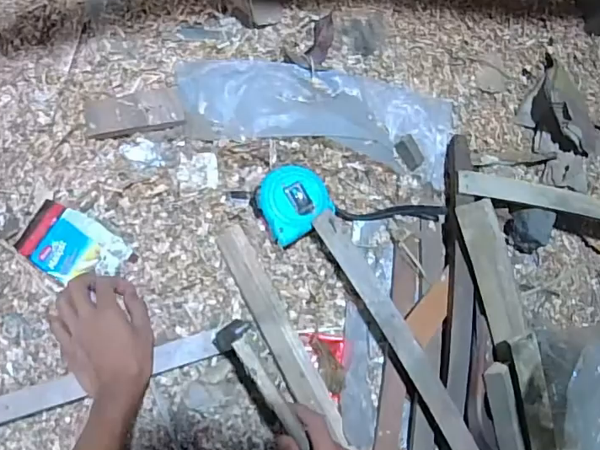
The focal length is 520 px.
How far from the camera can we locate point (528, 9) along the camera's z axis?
705mm

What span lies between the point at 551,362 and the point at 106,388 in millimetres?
481

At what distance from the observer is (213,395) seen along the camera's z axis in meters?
0.516

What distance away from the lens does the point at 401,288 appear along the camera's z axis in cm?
57.8

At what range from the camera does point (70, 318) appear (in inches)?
18.50

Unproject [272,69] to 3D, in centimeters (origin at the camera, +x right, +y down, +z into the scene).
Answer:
(-2.8, -18.7, 60.4)

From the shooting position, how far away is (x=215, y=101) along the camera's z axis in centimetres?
59.0

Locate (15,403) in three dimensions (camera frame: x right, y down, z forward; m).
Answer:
(-0.282, 0.170, 0.437)

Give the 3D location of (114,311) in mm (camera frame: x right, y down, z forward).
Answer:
(-178, 81, 472)

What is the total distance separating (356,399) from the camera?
1.793 ft

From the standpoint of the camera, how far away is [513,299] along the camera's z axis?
21.02 inches

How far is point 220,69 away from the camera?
594 mm

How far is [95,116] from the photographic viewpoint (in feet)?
1.805
